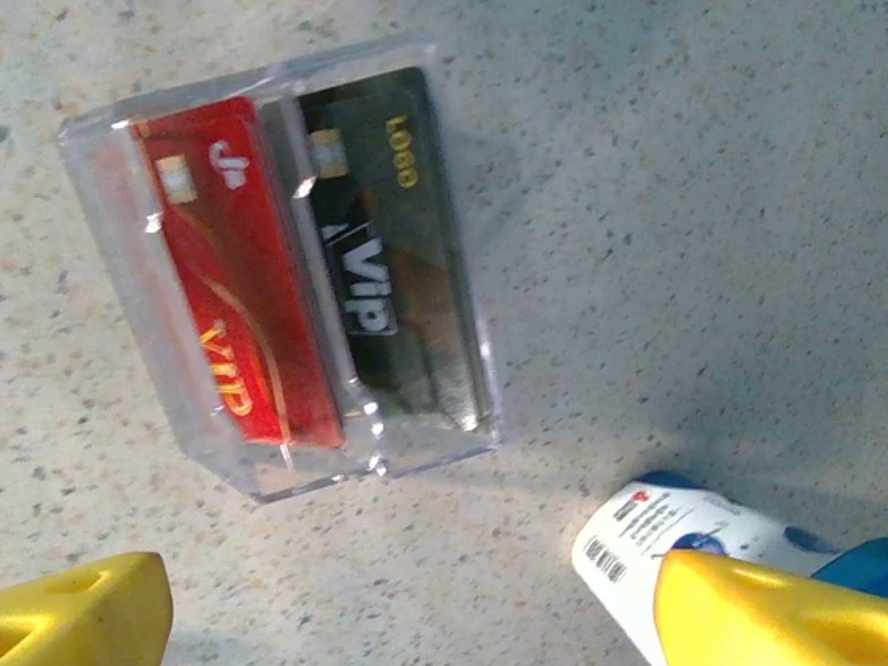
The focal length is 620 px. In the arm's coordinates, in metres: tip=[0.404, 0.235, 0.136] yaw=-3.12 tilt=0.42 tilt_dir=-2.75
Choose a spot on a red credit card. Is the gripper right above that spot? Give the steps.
Red credit card: at (222, 219)
Going straight down, the gripper lands at: (294, 403)
Gap right in the picture: about -0.013 m
Gap up in the picture: about 0.047 m
Picture right, in the arm's axes = (cos(yaw), sin(yaw)) = (cos(-3.12), sin(-3.12)) = (-1.000, -0.022)
Picture up, in the arm's axes = (-sin(yaw), cos(yaw)) = (0.022, -1.000)
Move = gap right * picture right + gap up * picture up = -0.013 * (-1.000, -0.022) + 0.047 * (0.022, -1.000) = (0.014, -0.047) m
Goal = tip + move = (0.404, 0.235) + (0.014, -0.047) = (0.418, 0.188) m
Distance to move = sqrt(0.014^2 + (-0.047)^2) = 0.049 m
Lined up (within 0.02 m)? 0.049 >= 0.02, so no
